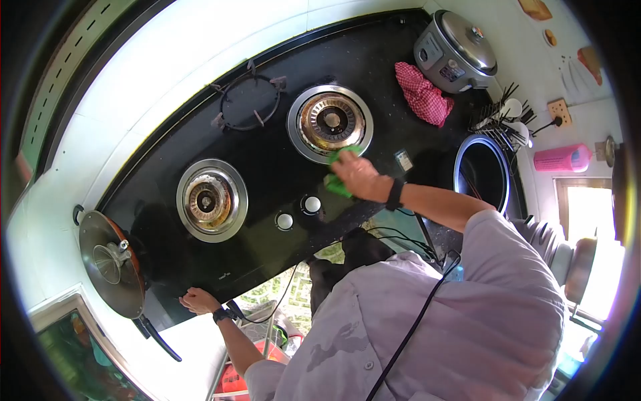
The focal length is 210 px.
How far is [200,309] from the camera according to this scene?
0.48 metres

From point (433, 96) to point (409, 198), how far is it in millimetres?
362

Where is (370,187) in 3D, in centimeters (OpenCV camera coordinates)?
(11.6, -1.8, 43.0)

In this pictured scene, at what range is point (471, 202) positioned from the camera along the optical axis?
288mm

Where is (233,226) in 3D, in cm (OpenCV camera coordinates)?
(-22.3, 8.4, 51.7)

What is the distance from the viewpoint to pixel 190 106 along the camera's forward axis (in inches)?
19.07

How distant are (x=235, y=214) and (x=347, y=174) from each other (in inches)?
12.14

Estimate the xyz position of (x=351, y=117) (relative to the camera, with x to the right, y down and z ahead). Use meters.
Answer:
(0.093, -0.204, 0.504)

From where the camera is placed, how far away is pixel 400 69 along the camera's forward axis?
1.699 feet

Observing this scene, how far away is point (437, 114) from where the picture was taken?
0.52 metres

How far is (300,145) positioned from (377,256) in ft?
1.24

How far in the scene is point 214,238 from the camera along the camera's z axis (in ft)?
1.67

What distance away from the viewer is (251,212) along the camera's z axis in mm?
1449

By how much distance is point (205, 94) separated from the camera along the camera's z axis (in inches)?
19.38

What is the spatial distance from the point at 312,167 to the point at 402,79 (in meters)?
0.70

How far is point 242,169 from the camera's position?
125.5 centimetres
